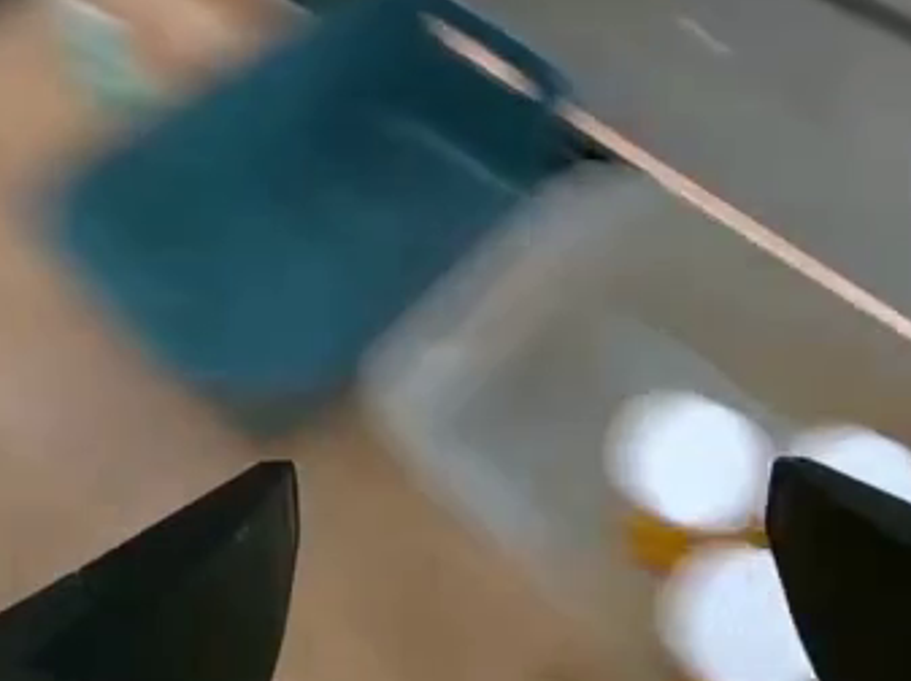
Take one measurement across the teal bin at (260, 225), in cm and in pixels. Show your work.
Physical size ~ 12.9 cm
Edge pixels: (223, 81), (427, 285)
Size in pixels = sqrt((427 - 223)**2 + (285 - 81)**2) = 288 px
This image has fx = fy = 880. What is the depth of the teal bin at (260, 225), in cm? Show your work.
Depth = focal length * physical size / size in pixels = 880 * 12.9 / 288 = 39.4 cm
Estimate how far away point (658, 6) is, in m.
1.751
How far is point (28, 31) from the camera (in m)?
0.520
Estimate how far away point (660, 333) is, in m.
0.380
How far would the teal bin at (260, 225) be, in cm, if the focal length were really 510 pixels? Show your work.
Depth = focal length * physical size / size in pixels = 510 * 12.9 / 288 = 22.8 cm
